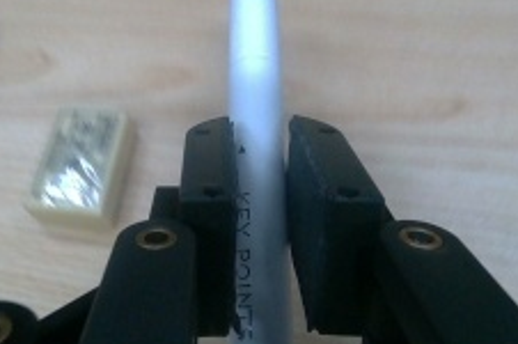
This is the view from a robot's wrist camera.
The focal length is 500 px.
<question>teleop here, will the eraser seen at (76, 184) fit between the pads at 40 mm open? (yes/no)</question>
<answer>yes</answer>
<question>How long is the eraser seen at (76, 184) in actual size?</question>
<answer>36 mm</answer>
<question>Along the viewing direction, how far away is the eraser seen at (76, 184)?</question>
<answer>135 mm</answer>
